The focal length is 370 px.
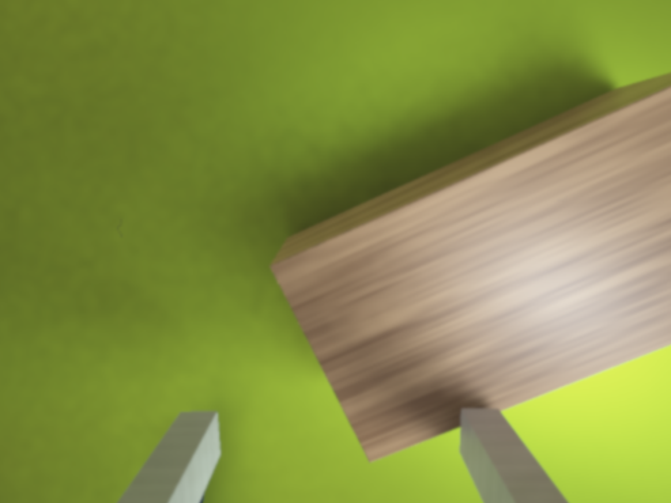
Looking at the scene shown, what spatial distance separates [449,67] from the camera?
0.112m

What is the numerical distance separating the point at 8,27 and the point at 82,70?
0.023 m

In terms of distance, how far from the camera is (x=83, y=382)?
132 mm

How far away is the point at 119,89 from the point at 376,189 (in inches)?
3.32

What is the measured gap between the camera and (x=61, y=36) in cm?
10.9

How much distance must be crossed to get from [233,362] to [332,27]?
0.371ft

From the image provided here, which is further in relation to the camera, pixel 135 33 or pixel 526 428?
pixel 526 428

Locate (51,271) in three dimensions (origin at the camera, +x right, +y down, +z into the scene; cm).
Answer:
(-9.5, 0.7, 12.4)

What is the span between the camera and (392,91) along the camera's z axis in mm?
113

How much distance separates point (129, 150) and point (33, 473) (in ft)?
0.423

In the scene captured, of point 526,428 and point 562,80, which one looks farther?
point 526,428

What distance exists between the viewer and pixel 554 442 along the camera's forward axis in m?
0.141

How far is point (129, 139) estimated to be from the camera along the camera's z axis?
115mm

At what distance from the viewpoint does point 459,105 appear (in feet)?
0.376

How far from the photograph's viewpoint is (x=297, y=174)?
0.118 metres

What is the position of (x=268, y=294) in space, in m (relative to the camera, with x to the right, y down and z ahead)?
(-0.023, 0.015, 0.126)

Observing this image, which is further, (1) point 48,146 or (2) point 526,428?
(2) point 526,428

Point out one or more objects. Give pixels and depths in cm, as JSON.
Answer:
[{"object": "block", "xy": [498, 271], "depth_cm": 8.7}]
